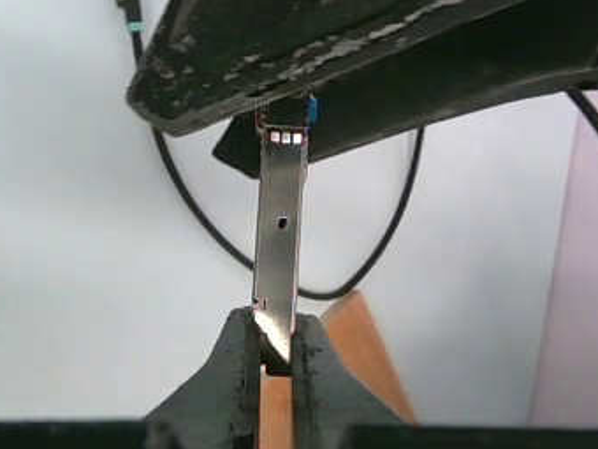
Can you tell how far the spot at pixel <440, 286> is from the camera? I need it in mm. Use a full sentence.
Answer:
From the viewpoint of this photo, the spot at pixel <440, 286> is 630 mm away.
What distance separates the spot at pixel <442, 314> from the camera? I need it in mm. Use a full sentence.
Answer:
The range from the camera to the spot at pixel <442, 314> is 634 mm.
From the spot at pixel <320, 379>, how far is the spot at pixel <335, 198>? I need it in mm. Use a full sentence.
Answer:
The Euclidean distance from the spot at pixel <320, 379> to the spot at pixel <335, 198> measures 435 mm.
